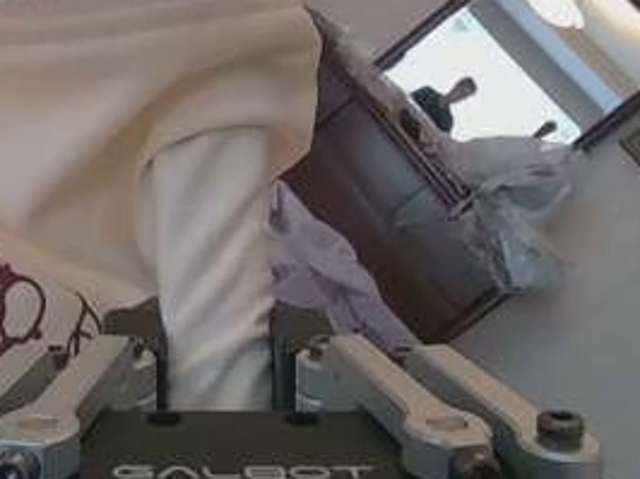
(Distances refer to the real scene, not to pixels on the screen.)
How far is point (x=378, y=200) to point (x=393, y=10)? 0.90 m
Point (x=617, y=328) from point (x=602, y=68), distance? 0.86 m
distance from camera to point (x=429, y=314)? 2.93 m
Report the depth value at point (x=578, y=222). 3.34 m
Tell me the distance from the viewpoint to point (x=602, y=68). 3.32 m
